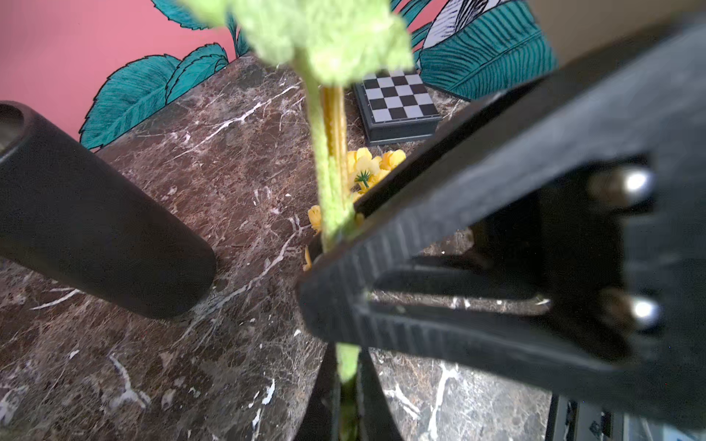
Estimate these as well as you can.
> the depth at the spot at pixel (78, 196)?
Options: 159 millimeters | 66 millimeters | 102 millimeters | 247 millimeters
159 millimeters
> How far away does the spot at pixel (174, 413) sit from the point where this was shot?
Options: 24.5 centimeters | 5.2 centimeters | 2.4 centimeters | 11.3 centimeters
24.5 centimeters
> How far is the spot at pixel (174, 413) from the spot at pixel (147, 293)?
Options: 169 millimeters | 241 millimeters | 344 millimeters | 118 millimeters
118 millimeters
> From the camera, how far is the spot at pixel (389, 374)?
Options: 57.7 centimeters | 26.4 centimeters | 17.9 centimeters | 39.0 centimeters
26.4 centimeters
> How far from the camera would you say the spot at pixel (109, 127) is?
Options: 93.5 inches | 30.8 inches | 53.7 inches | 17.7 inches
17.7 inches
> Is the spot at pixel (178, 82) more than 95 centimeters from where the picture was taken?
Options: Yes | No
No
